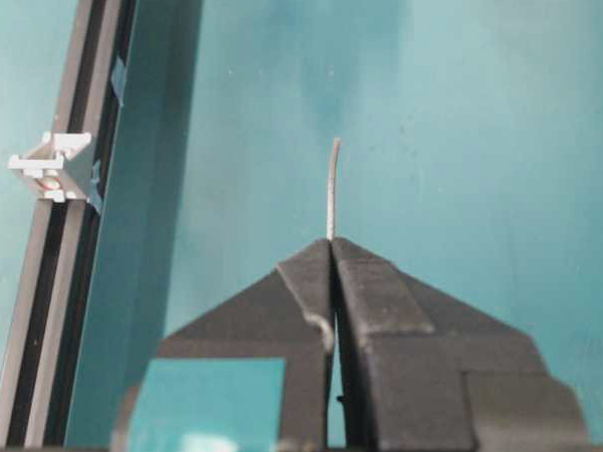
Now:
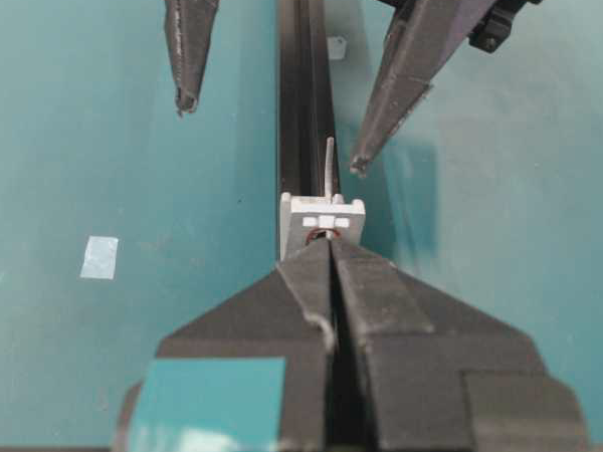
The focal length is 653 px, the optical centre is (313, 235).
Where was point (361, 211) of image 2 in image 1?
[61, 166]
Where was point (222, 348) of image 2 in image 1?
on the gripper
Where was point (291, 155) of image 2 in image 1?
[68, 93]
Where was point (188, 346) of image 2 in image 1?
on the gripper
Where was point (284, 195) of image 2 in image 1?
[45, 135]
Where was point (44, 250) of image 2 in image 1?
out of view
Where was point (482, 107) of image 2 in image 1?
[301, 11]
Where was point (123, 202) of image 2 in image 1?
out of view
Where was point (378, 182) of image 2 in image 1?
[184, 93]
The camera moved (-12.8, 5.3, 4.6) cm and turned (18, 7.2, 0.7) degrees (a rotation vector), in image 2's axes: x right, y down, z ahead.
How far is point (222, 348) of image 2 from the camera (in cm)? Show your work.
Same point in image 1: it moves with the camera, so can't triangulate
Depth by eye ≈ 8.1 cm
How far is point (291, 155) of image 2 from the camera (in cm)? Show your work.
Same point in image 1: (68, 93)
Lens distortion: small
Without the rotation = (68, 93) rotated by (-18, -7.2, -0.7) degrees = (-26, 302)
Shift in x = -26 - 291 = -317 px
Pixels from centre = -26 - 313 = -339 px
Depth = (focal length · move right - pixels from centre · move ahead) / shift = (653 · (-12.8) - (-339) · 4.6) / (-317) = (-8358.4 - (-1559.4)) / (-317) = -6799 / (-317) = 21.4 cm
